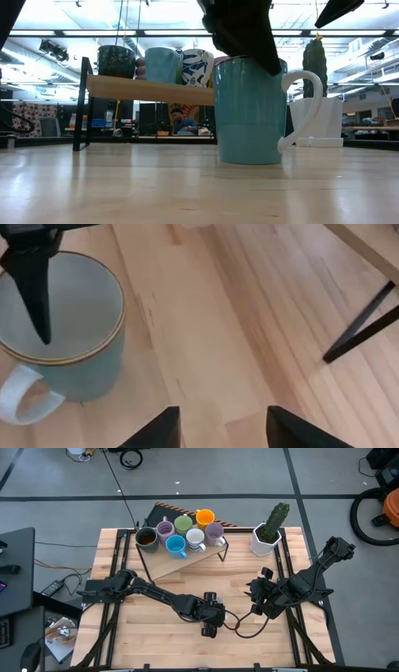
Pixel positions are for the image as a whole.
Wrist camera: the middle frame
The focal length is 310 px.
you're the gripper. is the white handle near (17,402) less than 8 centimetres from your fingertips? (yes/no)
No.

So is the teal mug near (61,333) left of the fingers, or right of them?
left

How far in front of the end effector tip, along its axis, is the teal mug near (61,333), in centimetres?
Around 11.6 centimetres to go.

